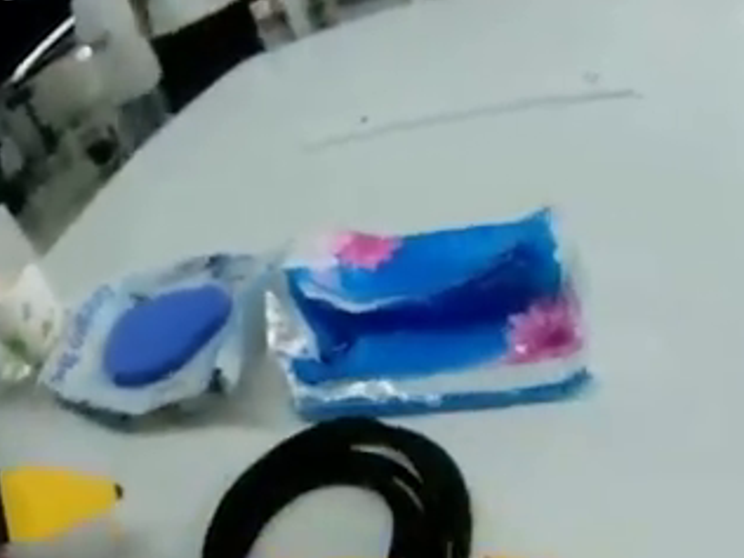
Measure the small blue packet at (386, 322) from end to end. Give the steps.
True size ≈ 13.3 cm
Edge pixels: (268, 335), (575, 302)
Size in the image = sqrt((575 - 268)^2 + (335 - 302)^2) = 309 px
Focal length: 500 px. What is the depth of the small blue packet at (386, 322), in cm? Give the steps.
Depth = focal length * true size / size in the image = 500 * 13.3 / 309 = 21.5 cm
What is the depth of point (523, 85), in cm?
37.5
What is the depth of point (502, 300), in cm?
20.1
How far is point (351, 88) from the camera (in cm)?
51.2
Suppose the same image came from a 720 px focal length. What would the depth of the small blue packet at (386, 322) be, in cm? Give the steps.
Depth = focal length * true size / size in the image = 720 * 13.3 / 309 = 31.0 cm
